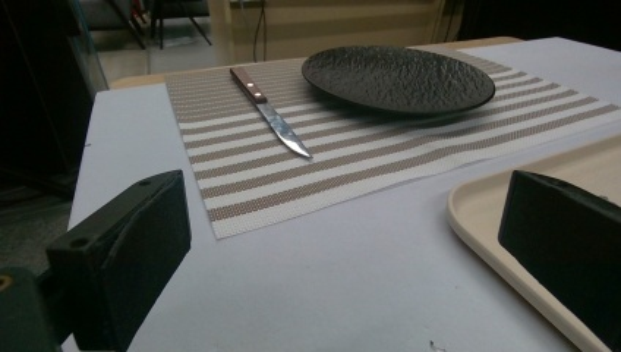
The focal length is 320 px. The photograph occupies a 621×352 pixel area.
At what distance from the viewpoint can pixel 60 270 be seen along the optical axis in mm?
55

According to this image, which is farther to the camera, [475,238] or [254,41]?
[254,41]

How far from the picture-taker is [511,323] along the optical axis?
147 millimetres

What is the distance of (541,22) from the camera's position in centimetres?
125.5

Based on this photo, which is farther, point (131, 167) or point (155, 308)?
point (131, 167)

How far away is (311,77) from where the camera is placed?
13.34 inches

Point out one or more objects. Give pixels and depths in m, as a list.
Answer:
- pink tray [484,213]: 0.202 m
- dark textured plate [397,78]: 0.380 m
- knife [270,110]: 0.307 m

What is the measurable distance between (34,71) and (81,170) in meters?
1.088

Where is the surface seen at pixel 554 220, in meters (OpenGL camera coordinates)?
(0.061, -0.011, -0.079)

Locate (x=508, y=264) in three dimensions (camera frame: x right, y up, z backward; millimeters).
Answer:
(107, -48, -171)

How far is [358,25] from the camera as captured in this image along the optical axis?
1671mm

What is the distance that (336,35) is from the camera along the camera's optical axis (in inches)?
64.87

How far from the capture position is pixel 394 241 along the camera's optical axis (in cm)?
18.6

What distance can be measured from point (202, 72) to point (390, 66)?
23.8 centimetres

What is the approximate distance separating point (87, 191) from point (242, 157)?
0.106 metres

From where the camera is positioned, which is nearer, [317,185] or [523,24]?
[317,185]

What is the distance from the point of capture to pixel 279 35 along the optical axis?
152.2 cm

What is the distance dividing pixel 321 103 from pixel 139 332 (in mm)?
259
